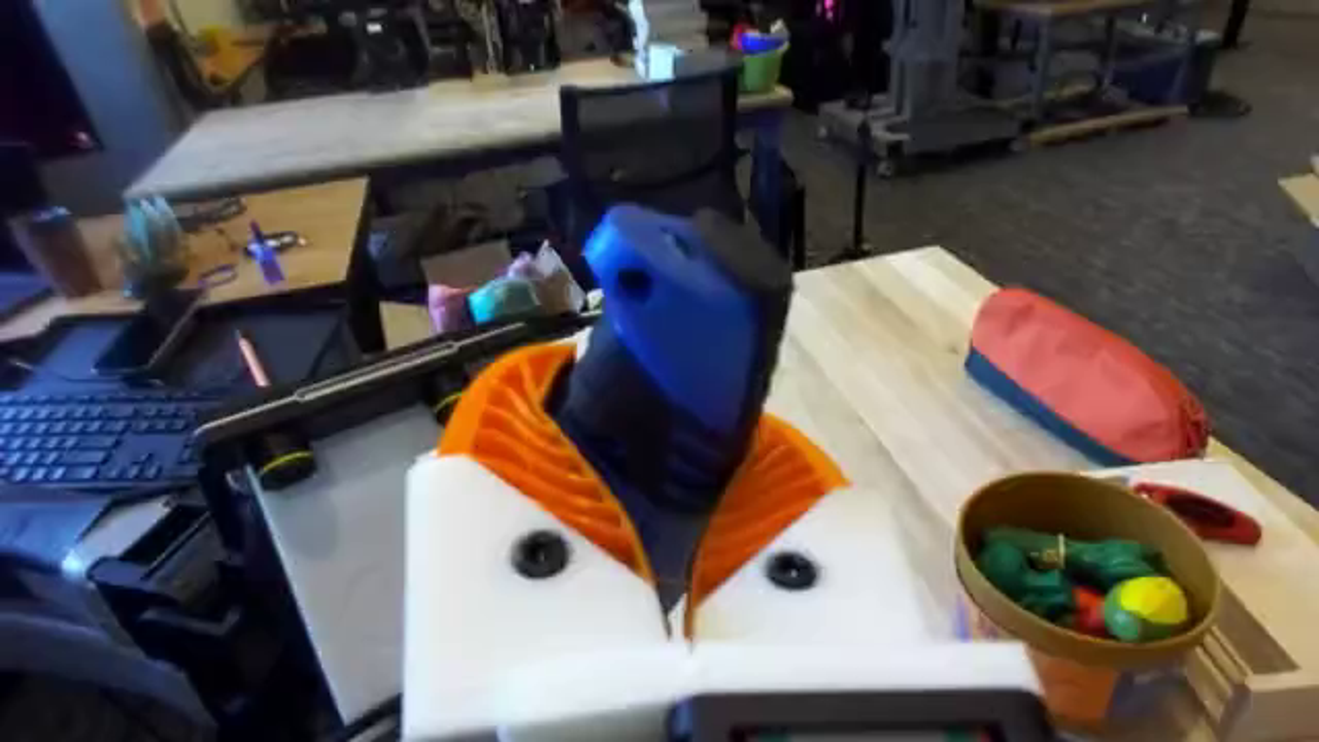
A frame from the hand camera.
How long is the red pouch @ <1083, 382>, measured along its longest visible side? roughly 22.8 centimeters
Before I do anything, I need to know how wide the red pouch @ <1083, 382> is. roughly 10.0 centimeters
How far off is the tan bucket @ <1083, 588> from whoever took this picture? roughly 46.5 centimeters
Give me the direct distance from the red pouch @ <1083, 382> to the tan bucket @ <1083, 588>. roughly 24.5 centimeters
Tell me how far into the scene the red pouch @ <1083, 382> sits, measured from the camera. roughly 65.1 centimeters
